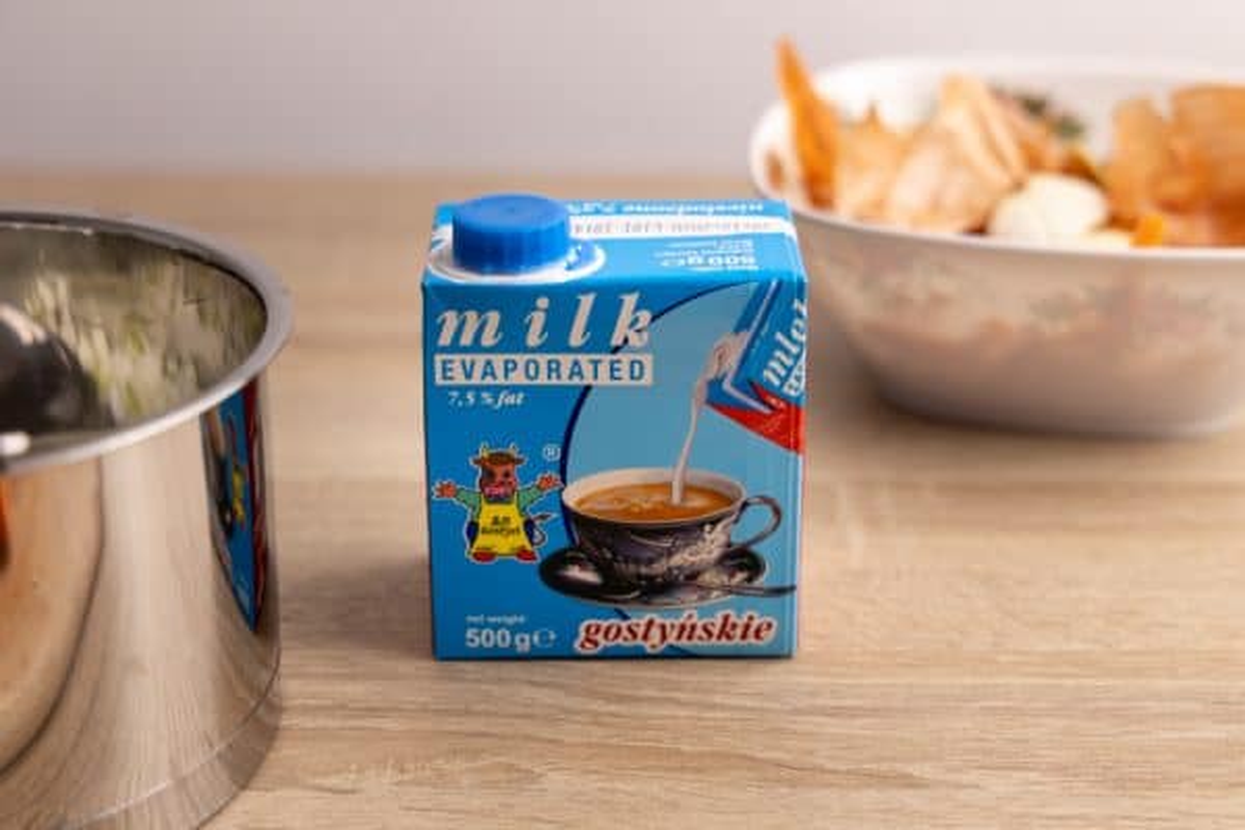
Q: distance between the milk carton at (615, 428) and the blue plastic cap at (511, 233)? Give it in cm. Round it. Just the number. 6
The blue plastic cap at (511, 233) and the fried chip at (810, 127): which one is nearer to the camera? blue plastic cap
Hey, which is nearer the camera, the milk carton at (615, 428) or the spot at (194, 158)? milk carton at (615, 428)
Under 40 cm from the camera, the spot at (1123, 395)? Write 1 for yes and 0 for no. 0
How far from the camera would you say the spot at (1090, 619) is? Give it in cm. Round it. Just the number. 75
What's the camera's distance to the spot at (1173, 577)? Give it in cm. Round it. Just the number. 77
